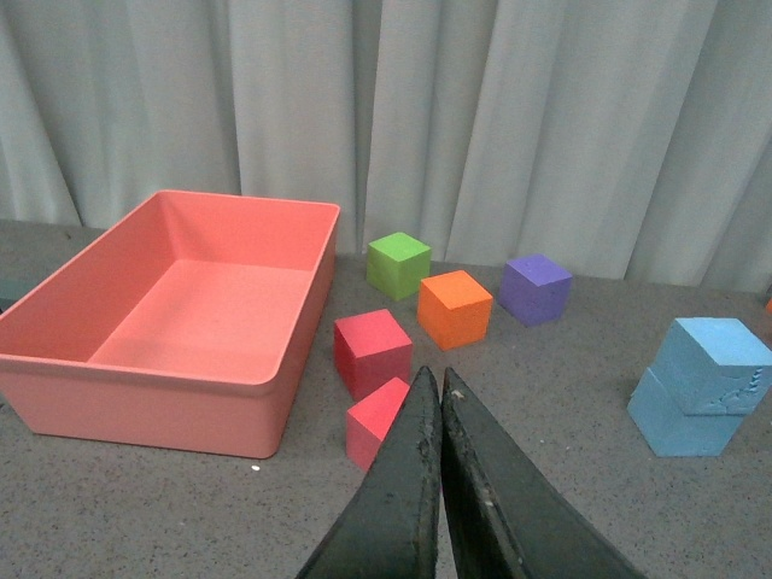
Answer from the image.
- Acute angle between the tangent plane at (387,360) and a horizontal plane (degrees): 90
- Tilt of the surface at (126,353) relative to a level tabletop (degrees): 1
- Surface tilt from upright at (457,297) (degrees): 85
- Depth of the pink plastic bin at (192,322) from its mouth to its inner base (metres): 0.102
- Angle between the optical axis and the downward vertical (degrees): 58
